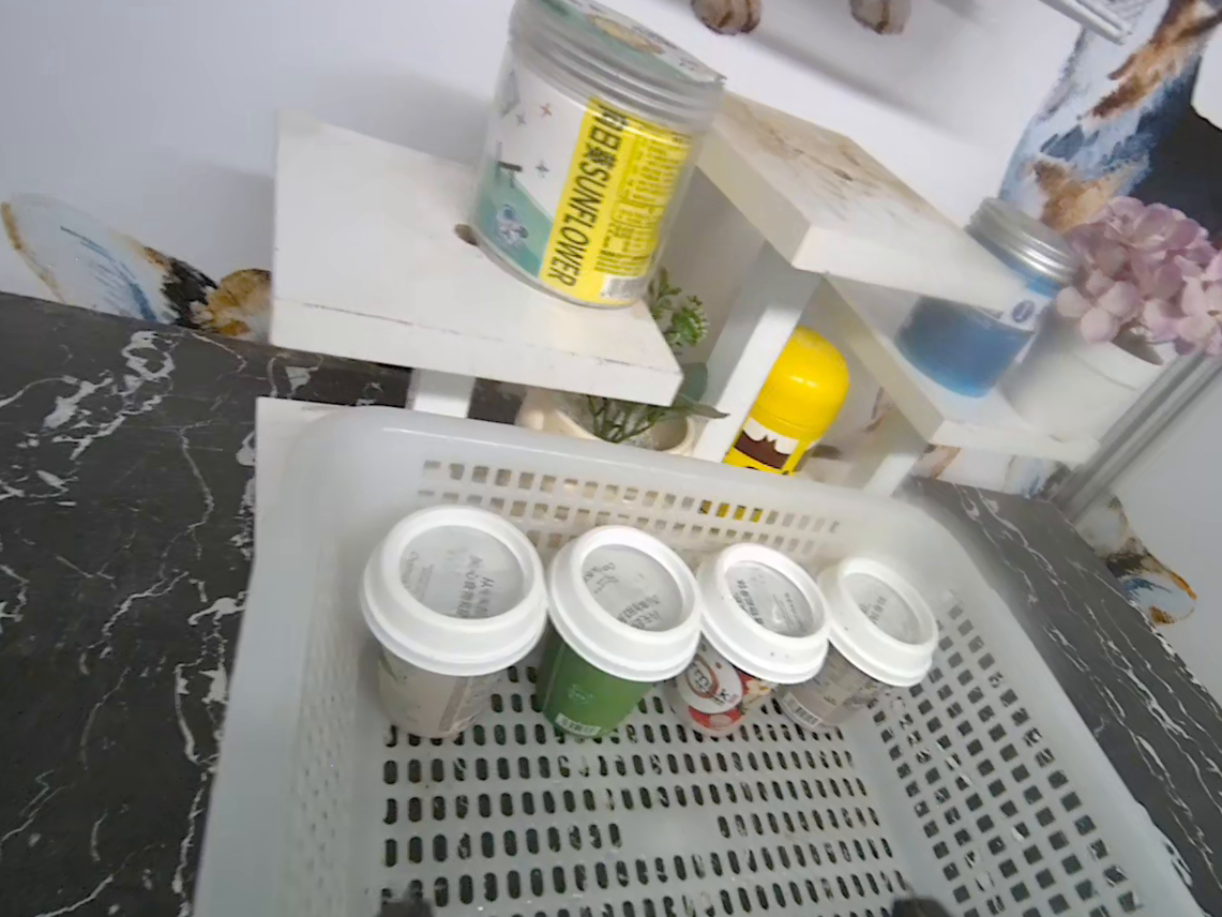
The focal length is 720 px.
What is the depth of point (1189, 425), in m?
0.715
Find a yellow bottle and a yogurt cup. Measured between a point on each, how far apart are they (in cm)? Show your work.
Yellow bottle: pixel (801, 396), depth ~ 43.1 cm
Yogurt cup: pixel (451, 575), depth ~ 28.8 cm
Gap in the image plane ~ 19.0 cm
Depth gap = 43.1 - 28.8 = 14.3 cm
Distance = sqrt(gap in the image plane**2 + depth gap**2) = sqrt(19.0**2 + 14.3**2) = 23.8 cm
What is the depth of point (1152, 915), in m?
0.292
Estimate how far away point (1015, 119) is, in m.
0.507
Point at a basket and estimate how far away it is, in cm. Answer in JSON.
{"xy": [659, 878], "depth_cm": 30.9}
